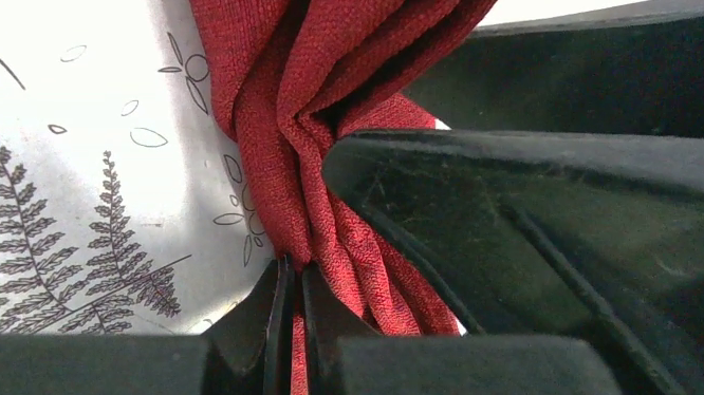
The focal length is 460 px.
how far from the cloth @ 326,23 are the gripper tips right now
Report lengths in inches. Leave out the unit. 3.1
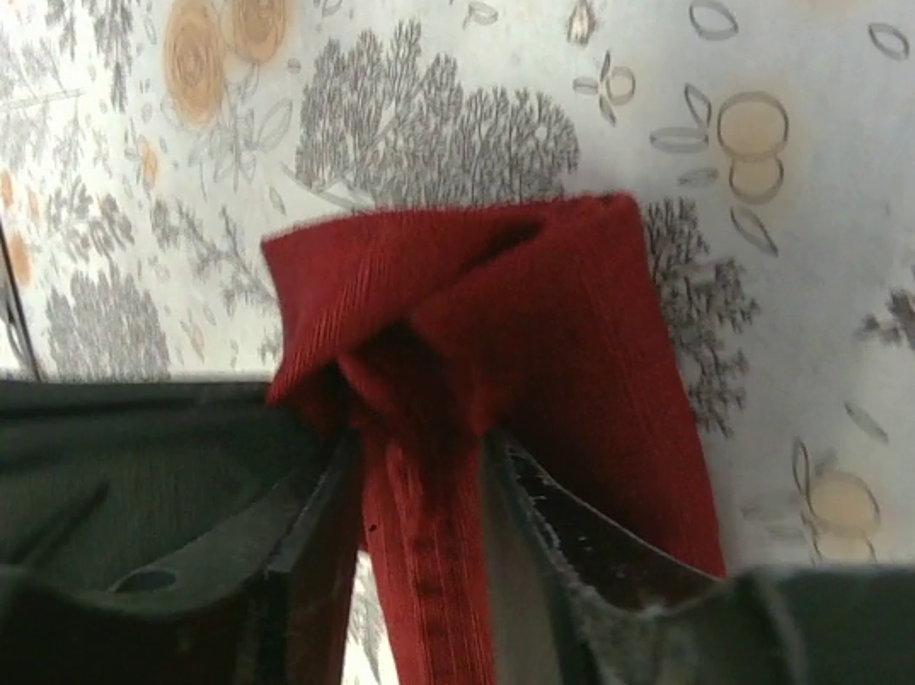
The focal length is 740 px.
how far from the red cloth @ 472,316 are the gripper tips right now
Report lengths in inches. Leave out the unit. 1.4
